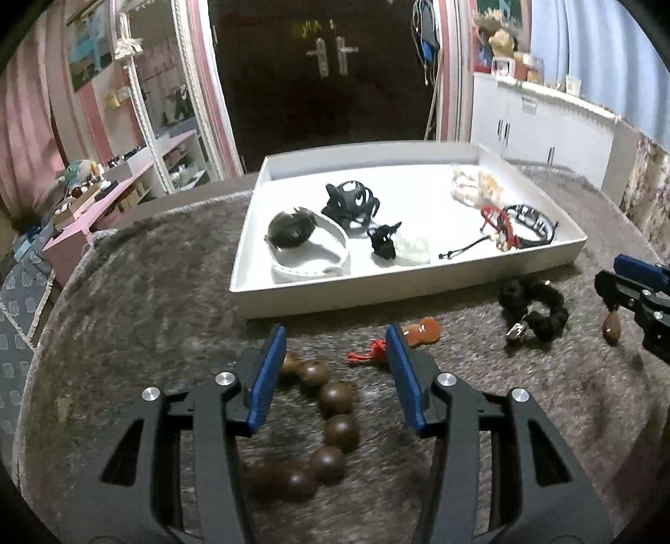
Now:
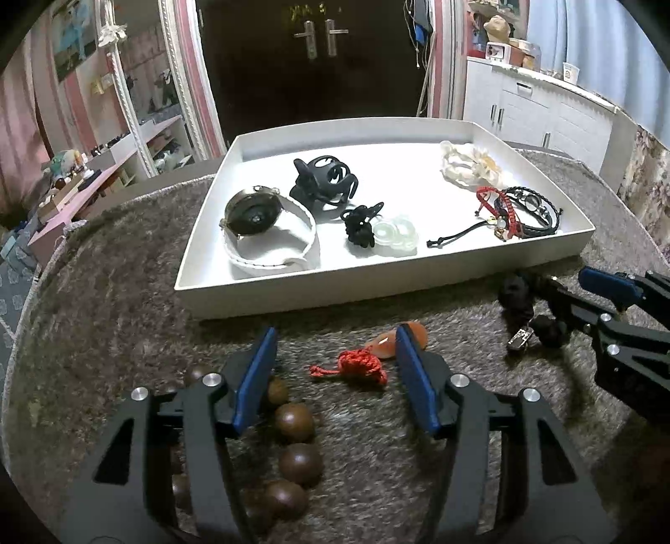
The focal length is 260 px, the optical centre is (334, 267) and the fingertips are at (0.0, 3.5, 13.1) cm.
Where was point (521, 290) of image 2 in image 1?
[518, 291]
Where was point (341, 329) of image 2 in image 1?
[371, 325]
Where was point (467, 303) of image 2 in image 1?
[472, 304]
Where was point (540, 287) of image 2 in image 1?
[534, 289]
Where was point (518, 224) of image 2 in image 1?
[515, 238]
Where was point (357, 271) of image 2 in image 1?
[381, 278]
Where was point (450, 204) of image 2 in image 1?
[458, 220]
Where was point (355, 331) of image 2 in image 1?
[382, 326]
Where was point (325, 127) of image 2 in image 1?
[346, 152]
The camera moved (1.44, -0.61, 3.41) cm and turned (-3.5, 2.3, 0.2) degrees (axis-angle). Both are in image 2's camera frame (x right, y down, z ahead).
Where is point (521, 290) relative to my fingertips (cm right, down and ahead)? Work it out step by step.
In image 1: (518, 291)
Lens distortion: too large to triangulate
Depth ≈ 12.7 cm
Right of the camera ≈ 11.4 cm
Down from the camera ≈ 1.4 cm
From the fingertips = (right, down, depth) − fingertips = (11.4, 1.4, 12.7) − (0.0, 3.5, 13.1) = (11.4, -2.1, -0.4) cm
Between the fingers? no
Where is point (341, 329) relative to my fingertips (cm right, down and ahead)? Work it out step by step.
In image 1: (371, 325)
Lens distortion: small
Without the rotation = (371, 325) rotated by (3.5, -2.3, -0.2) degrees = (360, 308)
Parallax in y = 308 − 329 = -21 px
Pixels from centre = 308 − 267 = 41 px
Depth = (focal length × move down − pixels from centre × move ahead) / parallax = (260 × (-0.61) − 41 × 3.41) / (-21) = (-158.6 − 139.81) / (-21) = -298.41 / (-21) = 14.2 cm
Right of the camera = (x − centre x) × depth / focal length = (341 − 334) × 14.2 / 260 = 0.4 cm
Down from the camera = (y − centre y) × depth / focal length = (329 − 267) × 14.2 / 260 = 3.4 cm
From the fingertips = (right, down, depth) − fingertips = (0.4, 3.4, 14.2) − (0.0, 3.5, 13.1) = (0.4, -0.1, 1.1) cm
Between the fingers? maybe
